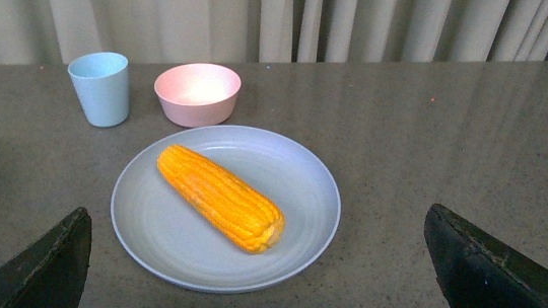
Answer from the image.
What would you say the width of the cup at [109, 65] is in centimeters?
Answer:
6.4
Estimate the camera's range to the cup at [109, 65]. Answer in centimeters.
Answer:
55.6
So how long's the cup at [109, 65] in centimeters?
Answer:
10.3
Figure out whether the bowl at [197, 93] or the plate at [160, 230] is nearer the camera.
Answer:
plate
